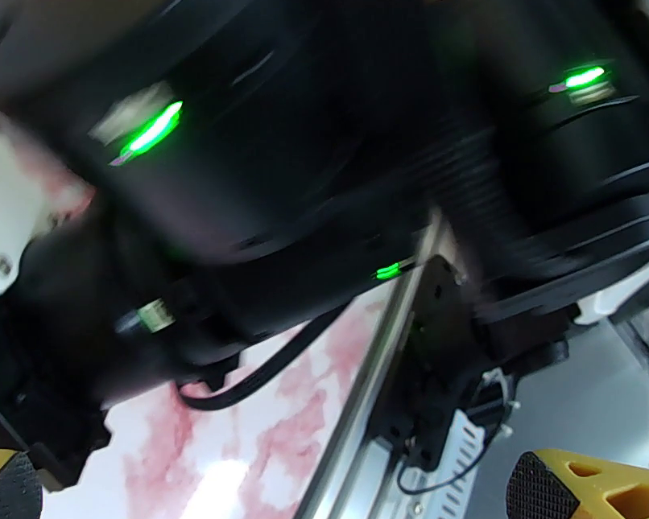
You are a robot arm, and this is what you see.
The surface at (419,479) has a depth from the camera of 37.5 cm.
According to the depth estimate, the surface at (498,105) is 11.3 cm from the camera.
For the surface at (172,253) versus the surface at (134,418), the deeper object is the surface at (134,418).
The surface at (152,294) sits 12.5 cm from the camera.
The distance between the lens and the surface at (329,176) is 9.4 cm.
